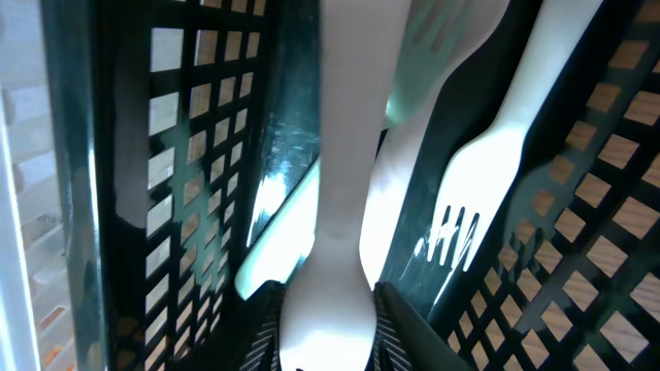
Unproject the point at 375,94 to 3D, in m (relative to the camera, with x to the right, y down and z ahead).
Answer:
(0.011, -0.019, 0.072)

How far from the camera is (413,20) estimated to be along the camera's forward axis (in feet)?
0.336

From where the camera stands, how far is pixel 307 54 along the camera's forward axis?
117 millimetres

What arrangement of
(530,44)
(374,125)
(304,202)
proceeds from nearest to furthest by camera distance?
(374,125) < (530,44) < (304,202)

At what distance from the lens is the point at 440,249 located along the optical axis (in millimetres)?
139

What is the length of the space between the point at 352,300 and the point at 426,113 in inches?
2.62

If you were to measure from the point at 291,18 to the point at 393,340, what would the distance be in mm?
103

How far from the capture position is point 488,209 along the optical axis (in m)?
0.126

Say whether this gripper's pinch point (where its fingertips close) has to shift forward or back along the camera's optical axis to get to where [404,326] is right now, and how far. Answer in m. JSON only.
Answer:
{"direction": "back", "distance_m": 0.025}

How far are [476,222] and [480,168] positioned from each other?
22 millimetres

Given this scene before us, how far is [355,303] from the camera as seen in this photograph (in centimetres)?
9.1

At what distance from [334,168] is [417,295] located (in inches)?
3.84

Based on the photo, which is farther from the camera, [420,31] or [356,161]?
[420,31]

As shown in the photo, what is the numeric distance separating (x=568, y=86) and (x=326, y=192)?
86mm

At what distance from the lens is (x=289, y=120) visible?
127 millimetres

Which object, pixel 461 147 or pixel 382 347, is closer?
pixel 382 347

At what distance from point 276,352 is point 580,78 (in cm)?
12.2

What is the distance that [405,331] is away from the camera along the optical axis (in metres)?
0.068

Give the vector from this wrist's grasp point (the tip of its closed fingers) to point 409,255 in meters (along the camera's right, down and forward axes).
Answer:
(0.036, -0.005, 0.048)

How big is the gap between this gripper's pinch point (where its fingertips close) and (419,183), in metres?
0.061

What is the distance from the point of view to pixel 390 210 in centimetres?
13.2

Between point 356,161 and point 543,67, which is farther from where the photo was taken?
point 543,67

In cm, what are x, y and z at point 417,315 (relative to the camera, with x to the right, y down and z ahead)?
(2.0, 2.9, 7.4)

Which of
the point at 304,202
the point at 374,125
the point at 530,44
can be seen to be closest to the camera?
the point at 374,125

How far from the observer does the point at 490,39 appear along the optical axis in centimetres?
10.8

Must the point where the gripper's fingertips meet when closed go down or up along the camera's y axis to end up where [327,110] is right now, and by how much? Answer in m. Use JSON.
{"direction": "up", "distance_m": 0.051}

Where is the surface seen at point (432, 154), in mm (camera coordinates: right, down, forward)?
(39, -11, 125)
